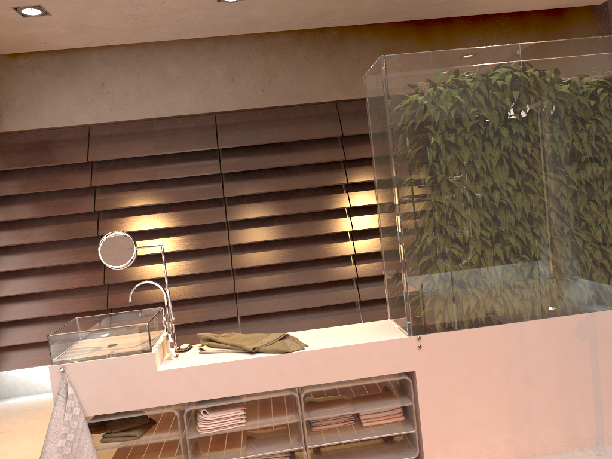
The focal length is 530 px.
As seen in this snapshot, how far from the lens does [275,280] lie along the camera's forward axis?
4.21 meters

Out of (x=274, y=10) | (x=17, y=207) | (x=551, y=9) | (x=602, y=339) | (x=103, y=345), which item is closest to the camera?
(x=103, y=345)

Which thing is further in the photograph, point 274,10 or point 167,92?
point 167,92

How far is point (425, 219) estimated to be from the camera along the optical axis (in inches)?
89.2

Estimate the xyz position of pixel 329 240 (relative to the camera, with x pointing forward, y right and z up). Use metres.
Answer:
(4.28, 0.19, -0.09)

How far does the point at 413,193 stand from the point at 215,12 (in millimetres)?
1988

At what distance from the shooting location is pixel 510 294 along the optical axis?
7.60 ft

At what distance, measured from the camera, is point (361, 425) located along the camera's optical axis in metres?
2.41

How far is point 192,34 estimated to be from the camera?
12.4 feet

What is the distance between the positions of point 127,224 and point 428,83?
2710 millimetres

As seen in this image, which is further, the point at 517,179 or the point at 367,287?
the point at 367,287

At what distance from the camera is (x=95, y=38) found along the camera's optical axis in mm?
3650

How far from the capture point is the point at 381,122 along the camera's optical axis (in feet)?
7.63

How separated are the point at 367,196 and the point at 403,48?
1.23 m

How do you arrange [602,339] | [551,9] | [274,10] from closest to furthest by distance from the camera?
[602,339] → [274,10] → [551,9]

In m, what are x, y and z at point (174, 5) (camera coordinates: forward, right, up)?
(3.21, -0.80, 1.36)

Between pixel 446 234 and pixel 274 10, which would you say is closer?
pixel 446 234

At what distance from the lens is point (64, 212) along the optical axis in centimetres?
402

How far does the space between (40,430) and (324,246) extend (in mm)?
2324

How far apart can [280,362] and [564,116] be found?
5.31 feet

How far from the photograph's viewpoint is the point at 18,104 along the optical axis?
158 inches

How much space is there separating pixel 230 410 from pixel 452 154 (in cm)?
145

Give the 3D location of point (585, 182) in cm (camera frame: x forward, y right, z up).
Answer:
(232, 122, 21)
